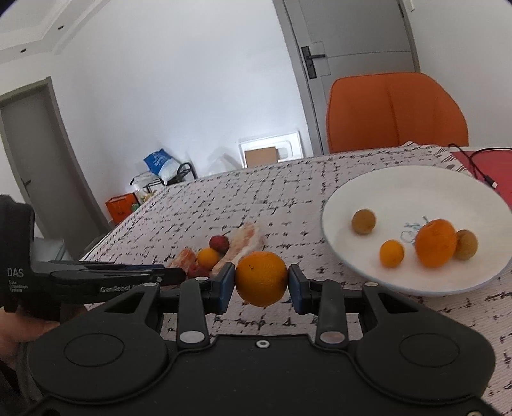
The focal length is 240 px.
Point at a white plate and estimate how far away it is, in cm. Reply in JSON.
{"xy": [404, 197], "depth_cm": 25.7}
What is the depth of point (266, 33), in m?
1.31
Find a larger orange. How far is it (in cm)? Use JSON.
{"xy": [436, 239], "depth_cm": 16.0}
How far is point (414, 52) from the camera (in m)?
1.11
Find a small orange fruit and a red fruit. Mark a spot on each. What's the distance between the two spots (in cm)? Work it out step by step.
Small orange fruit: at (260, 273), depth ≈ 12.0 cm
Red fruit: at (196, 270), depth ≈ 24.4 cm
Difference across the image ≈ 7.7 cm
Depth difference = 24.4 - 12.0 = 12.4 cm
Total distance = √(difference across the image² + depth difference²) = √(7.7² + 12.4²) = 14.6 cm
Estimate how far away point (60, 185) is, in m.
1.90
